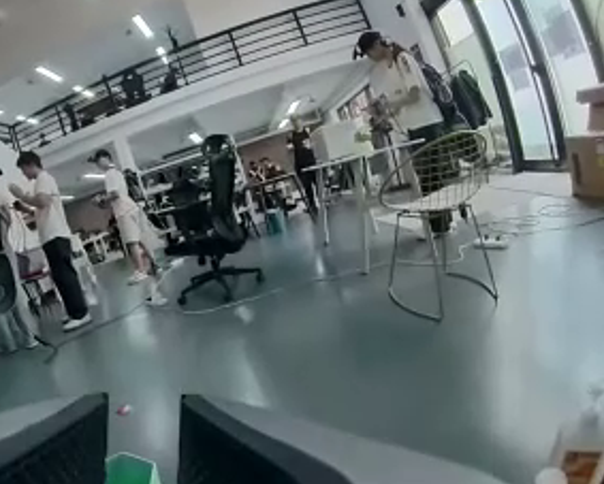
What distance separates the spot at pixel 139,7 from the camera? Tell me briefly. It's roughly 470 cm from the lens.
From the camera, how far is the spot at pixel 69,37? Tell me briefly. Around 448 cm.
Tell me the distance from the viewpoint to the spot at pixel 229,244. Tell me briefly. Depth: 219 cm.
